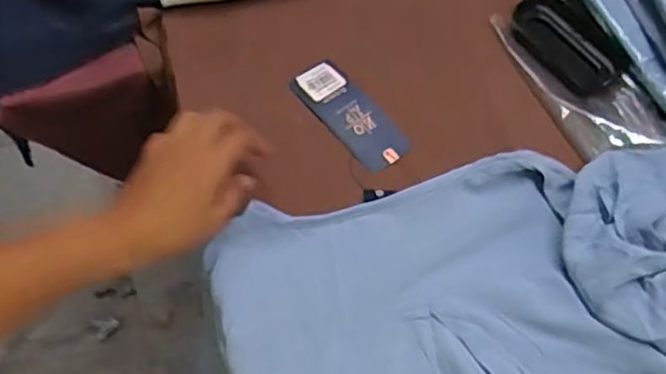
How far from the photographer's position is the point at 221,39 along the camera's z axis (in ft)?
2.009

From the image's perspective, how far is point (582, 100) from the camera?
606mm

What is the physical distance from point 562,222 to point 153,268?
104.3 centimetres

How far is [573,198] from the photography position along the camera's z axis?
1.739ft

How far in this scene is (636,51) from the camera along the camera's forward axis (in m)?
0.611

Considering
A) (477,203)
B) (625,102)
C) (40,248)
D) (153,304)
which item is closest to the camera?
(40,248)

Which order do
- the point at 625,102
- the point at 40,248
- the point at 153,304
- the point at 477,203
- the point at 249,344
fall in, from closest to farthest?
the point at 40,248 < the point at 249,344 < the point at 477,203 < the point at 625,102 < the point at 153,304

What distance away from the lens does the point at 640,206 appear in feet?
1.708

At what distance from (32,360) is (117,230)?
3.583 feet

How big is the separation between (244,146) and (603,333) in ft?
1.008

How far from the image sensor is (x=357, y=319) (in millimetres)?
498

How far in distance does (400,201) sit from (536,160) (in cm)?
11.9

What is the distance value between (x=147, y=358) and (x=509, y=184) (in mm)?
1023

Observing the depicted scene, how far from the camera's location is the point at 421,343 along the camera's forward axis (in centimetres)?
48.8

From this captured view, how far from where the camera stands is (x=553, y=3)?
0.655 m

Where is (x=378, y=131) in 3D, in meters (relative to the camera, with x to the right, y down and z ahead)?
(0.041, -0.050, 0.587)

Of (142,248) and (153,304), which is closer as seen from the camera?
(142,248)

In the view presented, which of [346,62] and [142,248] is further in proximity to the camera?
[346,62]

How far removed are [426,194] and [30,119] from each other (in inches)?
14.86

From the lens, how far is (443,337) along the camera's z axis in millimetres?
490

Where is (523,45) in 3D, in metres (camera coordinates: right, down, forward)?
(0.185, -0.137, 0.632)

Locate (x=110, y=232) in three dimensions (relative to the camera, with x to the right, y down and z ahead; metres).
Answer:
(-0.144, 0.029, 0.423)

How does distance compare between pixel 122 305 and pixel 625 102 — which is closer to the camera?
pixel 625 102
